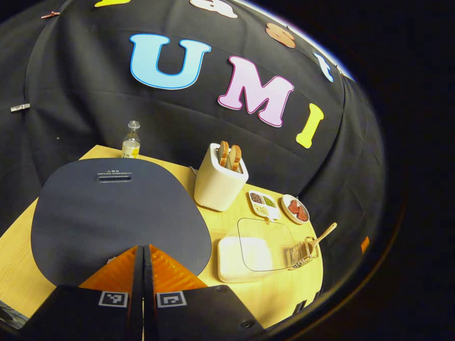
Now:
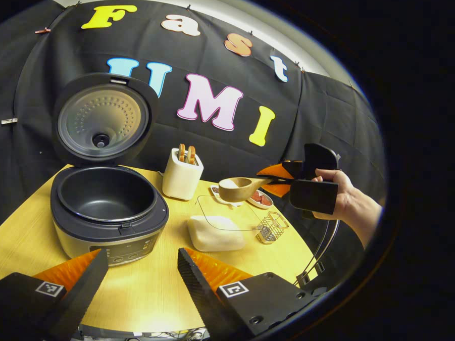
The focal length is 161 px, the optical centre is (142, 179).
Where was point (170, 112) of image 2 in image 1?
[209, 98]
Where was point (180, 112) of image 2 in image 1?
[221, 99]
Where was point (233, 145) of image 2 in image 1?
[278, 144]
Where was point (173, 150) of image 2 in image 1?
[213, 146]
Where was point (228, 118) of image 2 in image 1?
[277, 113]
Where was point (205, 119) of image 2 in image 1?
[250, 111]
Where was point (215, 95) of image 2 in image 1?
[263, 84]
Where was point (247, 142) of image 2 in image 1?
[293, 142]
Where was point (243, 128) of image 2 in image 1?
[291, 126]
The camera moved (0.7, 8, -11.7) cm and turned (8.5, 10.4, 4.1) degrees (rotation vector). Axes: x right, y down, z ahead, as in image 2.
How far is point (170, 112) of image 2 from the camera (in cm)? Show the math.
In image 1: (209, 98)
Lens distortion: too large to triangulate
Depth ≈ 72.8 cm
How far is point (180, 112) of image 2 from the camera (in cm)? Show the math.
In image 1: (221, 99)
Lens distortion: too large to triangulate
Depth ≈ 72.7 cm
